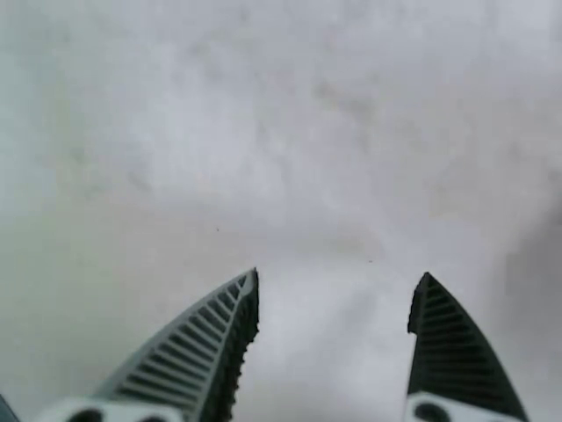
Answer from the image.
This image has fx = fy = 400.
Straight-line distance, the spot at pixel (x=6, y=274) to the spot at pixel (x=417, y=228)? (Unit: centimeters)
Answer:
The distance is about 16.9 centimeters.
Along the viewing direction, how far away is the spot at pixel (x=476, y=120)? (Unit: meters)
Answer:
That's 0.128 meters.
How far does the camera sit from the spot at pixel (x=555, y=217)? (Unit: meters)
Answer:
Roughly 0.130 meters from the viewpoint.
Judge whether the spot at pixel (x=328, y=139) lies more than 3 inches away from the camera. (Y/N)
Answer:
Y
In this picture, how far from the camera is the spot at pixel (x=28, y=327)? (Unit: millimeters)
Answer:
Roughly 174 millimeters.
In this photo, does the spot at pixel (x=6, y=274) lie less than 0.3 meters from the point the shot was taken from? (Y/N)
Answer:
Y
